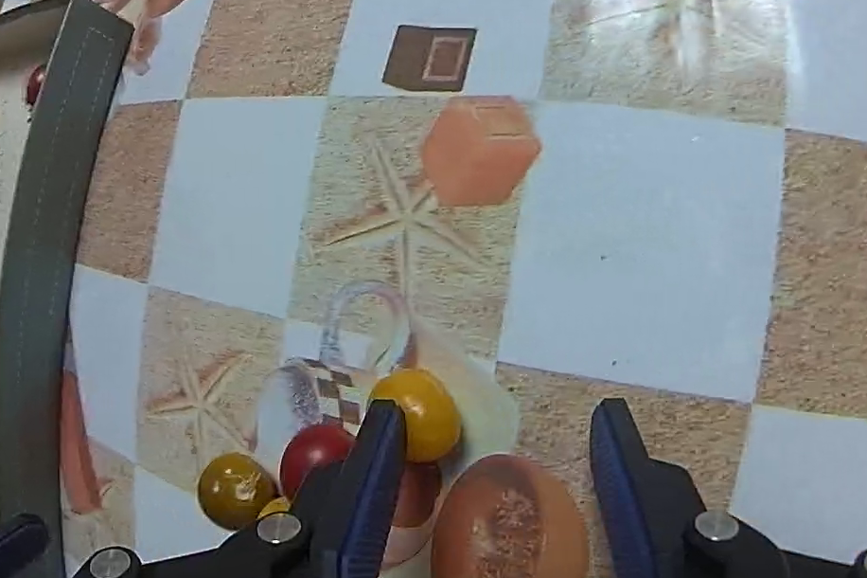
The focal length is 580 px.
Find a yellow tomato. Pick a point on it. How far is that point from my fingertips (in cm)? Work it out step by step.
Where the fingertips would meet: at (502, 431), depth: about 12.9 cm
Yellow tomato: at (425, 413), depth: about 13.2 cm
Ahead = object depth - fingertip depth = 13.2 - 12.9 = 0.3 cm
Right of the fingertips: about -1.8 cm
Down from the fingertips: about -0.3 cm
Distance = sqrt(ahead^2 + right^2 + down^2) = sqrt(0.3^2 + (-1.8)^2 + (-0.3)^2) = 1.8 cm
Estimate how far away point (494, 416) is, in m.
0.141
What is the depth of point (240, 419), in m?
0.162
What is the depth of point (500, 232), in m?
0.144
